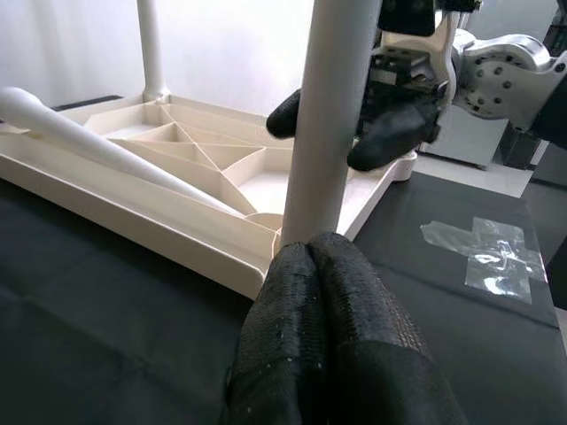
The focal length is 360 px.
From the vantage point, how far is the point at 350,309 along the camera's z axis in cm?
6.3

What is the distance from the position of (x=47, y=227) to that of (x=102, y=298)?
0.371ft

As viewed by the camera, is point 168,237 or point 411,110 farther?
point 168,237

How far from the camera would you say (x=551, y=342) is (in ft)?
1.04

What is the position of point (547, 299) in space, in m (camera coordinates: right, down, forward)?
(0.266, 0.090, 0.365)

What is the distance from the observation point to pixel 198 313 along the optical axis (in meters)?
0.29

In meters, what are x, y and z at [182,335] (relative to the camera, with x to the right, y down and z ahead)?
(-0.079, 0.094, 0.273)

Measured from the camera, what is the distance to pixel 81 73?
0.67 meters

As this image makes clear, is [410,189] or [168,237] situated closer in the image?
[168,237]

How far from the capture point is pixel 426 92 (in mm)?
231

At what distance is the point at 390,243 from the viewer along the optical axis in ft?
1.39

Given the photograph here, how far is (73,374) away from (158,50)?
1.646ft

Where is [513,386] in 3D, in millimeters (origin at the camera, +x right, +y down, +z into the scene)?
(174, 134, 275)

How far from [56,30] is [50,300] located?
20.93 inches

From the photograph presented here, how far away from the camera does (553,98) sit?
25.4 cm

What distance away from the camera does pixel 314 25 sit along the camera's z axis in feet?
0.52

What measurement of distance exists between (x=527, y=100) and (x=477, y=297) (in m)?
0.19

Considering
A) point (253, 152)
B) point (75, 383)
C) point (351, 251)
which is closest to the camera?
point (351, 251)

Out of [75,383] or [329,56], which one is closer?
[329,56]

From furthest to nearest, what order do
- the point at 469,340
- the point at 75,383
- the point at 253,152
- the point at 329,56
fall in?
the point at 253,152, the point at 469,340, the point at 75,383, the point at 329,56

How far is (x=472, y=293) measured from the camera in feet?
1.19

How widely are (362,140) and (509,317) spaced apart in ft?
0.89

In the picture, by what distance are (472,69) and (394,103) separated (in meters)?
0.10
